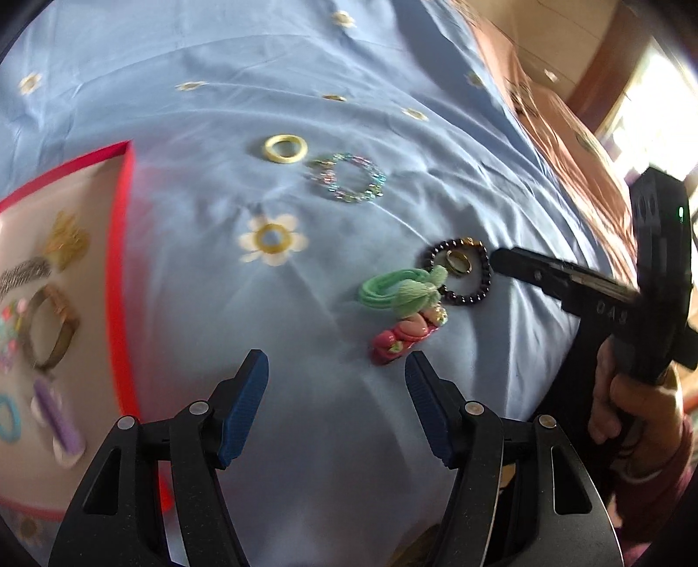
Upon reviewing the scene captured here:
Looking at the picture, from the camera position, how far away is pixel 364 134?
254mm

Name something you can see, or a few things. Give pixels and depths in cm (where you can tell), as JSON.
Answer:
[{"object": "pastel bead bracelet", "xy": [349, 176]}, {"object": "gold ring", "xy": [458, 262]}, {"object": "dark bead bracelet", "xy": [480, 279]}, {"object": "green bow hair tie", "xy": [399, 290]}, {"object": "pale yellow ring", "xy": [284, 148]}, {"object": "pink heart clip", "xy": [399, 340], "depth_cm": 13.9}]

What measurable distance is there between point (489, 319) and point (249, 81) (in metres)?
0.404

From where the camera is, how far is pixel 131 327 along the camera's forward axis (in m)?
0.121

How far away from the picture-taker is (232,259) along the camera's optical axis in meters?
0.159

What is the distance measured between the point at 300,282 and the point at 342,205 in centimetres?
7.9

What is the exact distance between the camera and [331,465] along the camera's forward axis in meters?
0.106

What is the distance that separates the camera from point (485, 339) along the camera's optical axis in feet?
0.528

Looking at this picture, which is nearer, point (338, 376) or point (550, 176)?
point (338, 376)

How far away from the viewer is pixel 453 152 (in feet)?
0.903

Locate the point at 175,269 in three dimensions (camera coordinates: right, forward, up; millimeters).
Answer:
(-100, 146, 11)

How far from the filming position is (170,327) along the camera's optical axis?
0.126m

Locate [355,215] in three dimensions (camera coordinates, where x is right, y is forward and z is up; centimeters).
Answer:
(1.4, 19.8, 5.4)

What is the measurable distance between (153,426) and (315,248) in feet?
0.457

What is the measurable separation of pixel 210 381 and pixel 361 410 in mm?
76

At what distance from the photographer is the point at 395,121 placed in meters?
0.270

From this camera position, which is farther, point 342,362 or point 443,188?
point 443,188

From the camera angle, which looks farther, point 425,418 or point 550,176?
point 550,176
